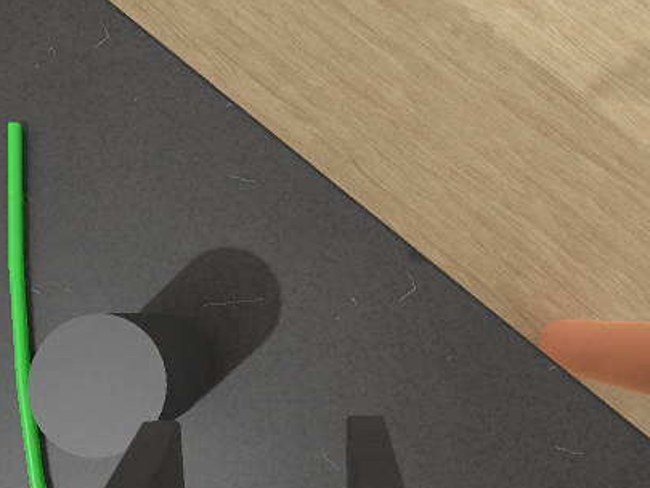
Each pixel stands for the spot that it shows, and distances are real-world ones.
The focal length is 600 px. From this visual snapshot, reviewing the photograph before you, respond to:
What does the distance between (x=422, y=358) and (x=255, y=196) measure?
10.3 centimetres

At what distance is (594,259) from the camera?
105.7 cm

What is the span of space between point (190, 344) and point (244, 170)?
83 millimetres

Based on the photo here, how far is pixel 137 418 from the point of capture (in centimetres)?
19.6

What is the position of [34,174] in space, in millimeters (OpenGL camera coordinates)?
(-136, 33, -276)

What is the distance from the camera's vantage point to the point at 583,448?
25.7 centimetres

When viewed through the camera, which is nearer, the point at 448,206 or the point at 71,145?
the point at 71,145

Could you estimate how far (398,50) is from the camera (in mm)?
1108

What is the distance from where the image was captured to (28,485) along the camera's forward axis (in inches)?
10.25

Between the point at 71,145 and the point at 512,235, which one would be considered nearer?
the point at 71,145

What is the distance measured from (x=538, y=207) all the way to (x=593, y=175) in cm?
11.1

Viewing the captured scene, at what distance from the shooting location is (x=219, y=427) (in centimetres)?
26.1

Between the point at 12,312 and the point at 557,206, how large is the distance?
97.8 cm

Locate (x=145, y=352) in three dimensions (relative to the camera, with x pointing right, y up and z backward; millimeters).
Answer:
(-60, -36, -199)

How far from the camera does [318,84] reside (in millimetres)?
1104

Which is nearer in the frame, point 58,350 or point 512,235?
point 58,350

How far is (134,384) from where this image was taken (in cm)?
19.8
